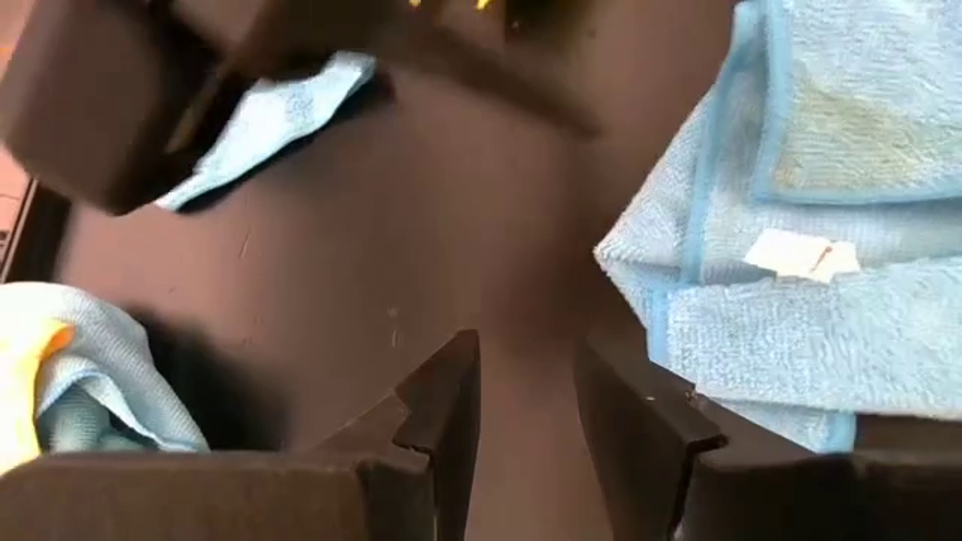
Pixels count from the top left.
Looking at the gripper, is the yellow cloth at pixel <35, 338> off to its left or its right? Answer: Left, no doubt.
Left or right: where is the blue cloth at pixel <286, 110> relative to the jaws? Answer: From what I can see, left.
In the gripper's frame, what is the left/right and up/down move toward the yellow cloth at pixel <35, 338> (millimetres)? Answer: Move 214 millimetres left and 46 millimetres down.
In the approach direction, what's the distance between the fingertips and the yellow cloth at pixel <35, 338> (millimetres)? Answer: About 98 millimetres along the axis.
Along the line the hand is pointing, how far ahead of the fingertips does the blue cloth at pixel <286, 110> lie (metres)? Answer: 0.214 metres.
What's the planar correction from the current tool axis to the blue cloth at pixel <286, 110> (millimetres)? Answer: You'd move 132 millimetres left and 49 millimetres up.
